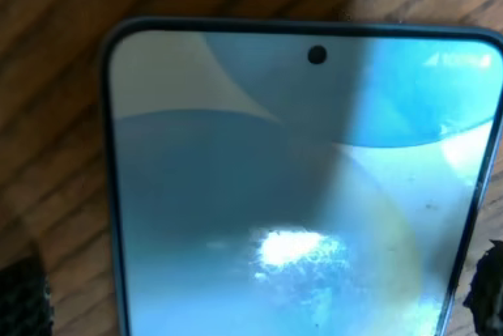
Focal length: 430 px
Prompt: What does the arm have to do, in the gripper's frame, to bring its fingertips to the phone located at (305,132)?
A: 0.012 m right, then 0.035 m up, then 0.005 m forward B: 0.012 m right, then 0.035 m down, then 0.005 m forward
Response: A: 0.012 m right, then 0.035 m up, then 0.005 m forward

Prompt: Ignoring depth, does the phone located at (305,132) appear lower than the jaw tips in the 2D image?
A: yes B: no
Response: B: no

